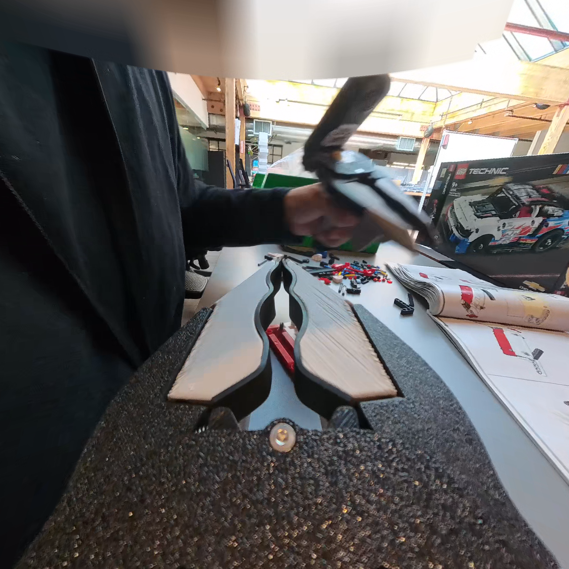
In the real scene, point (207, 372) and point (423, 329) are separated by 34.6 cm, point to point.
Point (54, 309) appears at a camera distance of 12.8 cm.
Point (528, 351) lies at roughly 29.5 cm from the camera.
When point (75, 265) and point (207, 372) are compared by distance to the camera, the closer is point (207, 372).
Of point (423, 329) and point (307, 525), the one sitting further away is point (423, 329).
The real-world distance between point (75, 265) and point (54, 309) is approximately 2.7 cm.
